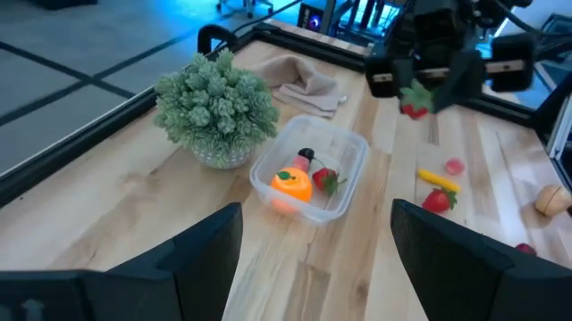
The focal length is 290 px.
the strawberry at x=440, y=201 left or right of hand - right
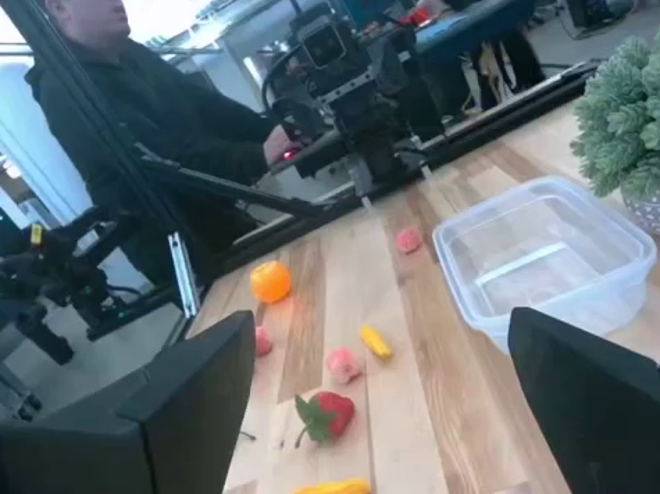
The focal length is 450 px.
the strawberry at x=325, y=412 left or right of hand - left
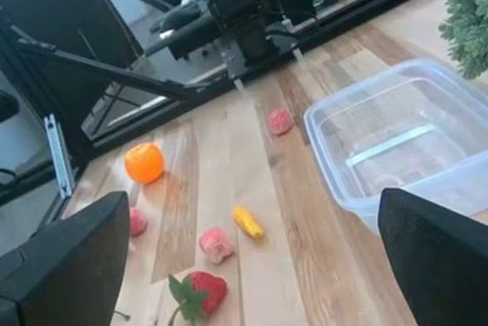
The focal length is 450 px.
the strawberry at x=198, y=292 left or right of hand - left
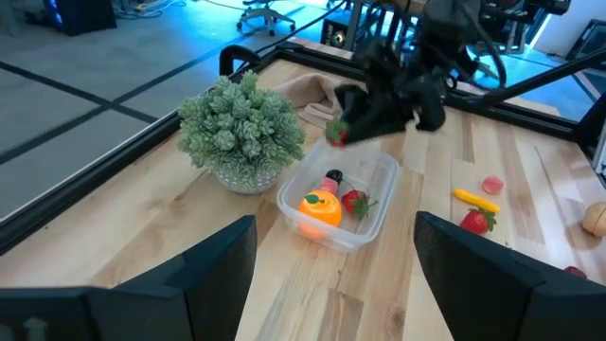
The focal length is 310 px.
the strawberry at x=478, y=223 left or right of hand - right
